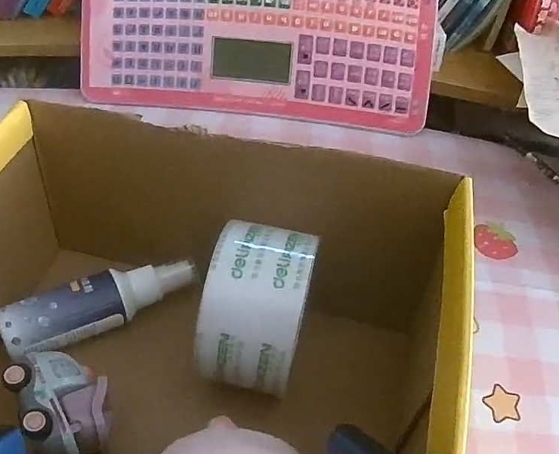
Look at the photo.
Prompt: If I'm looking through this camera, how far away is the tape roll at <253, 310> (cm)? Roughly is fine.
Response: The camera is 24 cm from the tape roll at <253, 310>.

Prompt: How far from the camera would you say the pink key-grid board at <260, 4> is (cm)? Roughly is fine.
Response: The camera is 47 cm from the pink key-grid board at <260, 4>.

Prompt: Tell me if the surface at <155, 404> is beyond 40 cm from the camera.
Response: no

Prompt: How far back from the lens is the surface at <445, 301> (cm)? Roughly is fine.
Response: The depth is 22 cm.

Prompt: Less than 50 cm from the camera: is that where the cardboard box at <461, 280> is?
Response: yes

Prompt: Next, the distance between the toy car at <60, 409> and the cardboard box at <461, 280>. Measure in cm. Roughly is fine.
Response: Roughly 18 cm.

